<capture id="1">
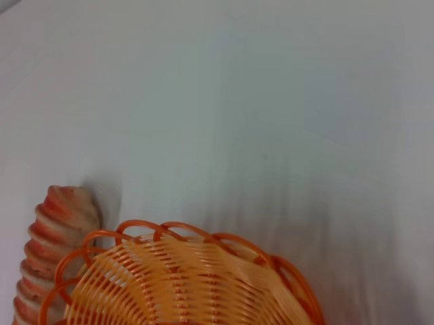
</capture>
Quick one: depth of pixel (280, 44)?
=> roughly 24.8 centimetres
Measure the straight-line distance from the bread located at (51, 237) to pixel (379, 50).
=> roughly 25.7 centimetres
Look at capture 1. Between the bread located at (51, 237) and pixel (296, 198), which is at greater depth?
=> the bread located at (51, 237)
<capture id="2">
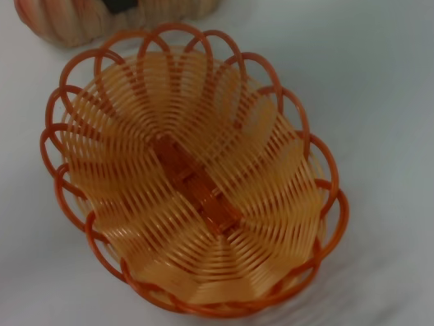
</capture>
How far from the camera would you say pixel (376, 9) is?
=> roughly 33.3 centimetres
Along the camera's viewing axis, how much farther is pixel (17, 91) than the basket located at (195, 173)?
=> roughly 5.8 centimetres
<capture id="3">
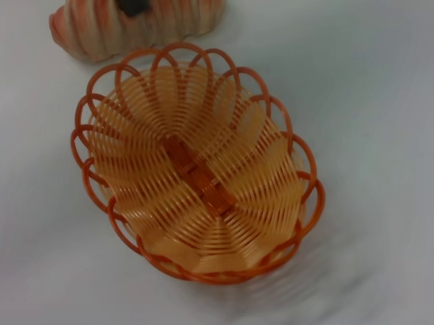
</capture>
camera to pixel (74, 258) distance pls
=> roughly 25.9 centimetres
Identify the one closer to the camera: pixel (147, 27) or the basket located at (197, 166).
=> the basket located at (197, 166)
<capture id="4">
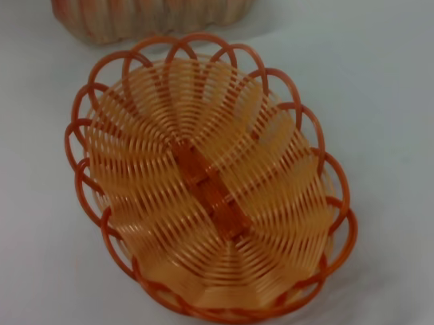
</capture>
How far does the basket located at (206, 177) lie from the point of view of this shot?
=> roughly 27.8 centimetres
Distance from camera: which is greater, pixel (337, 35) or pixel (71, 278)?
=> pixel (337, 35)
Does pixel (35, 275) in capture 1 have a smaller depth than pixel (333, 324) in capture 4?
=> no
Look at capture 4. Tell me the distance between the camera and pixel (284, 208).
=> roughly 25.5 centimetres
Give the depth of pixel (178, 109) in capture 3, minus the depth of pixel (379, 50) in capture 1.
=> 8.5 centimetres
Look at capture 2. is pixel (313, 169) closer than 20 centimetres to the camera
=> no
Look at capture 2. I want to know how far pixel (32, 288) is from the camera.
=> roughly 26.1 centimetres
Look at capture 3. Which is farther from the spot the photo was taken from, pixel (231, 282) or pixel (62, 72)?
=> pixel (62, 72)
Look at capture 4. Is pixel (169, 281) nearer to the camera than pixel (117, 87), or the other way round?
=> pixel (169, 281)
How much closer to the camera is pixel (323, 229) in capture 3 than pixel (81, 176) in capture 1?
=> 10.8 centimetres
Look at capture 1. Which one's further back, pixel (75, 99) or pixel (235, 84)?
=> pixel (75, 99)
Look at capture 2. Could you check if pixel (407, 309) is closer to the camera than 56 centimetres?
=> yes
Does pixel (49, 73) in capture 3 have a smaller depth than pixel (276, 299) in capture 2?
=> no
